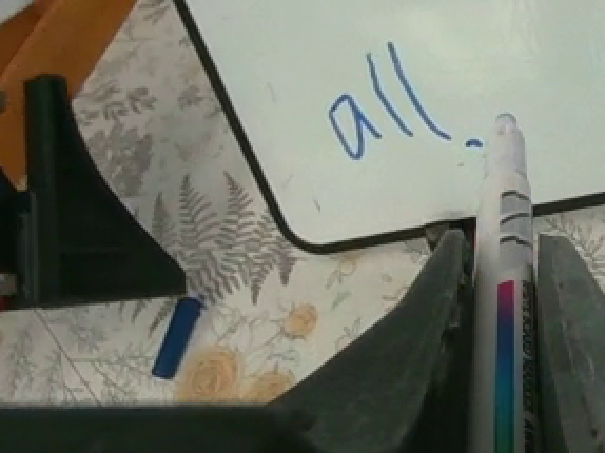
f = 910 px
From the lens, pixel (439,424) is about 8.2 centimetres away.
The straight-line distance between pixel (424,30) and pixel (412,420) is 31.5 centimetres.
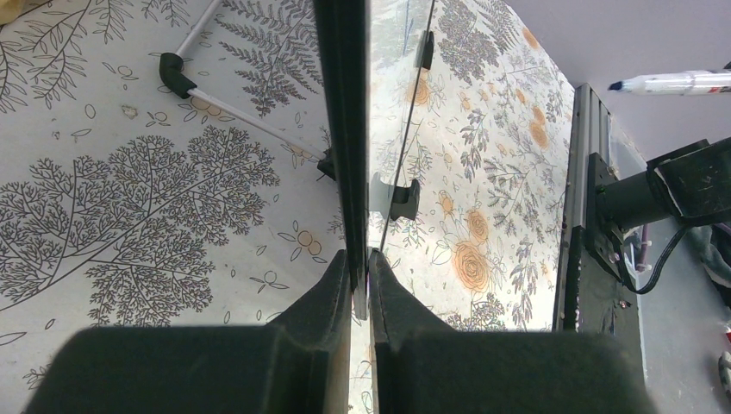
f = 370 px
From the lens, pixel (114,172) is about 16.7 centimetres away.
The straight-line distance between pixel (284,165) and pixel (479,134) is 23.3 centimetres.
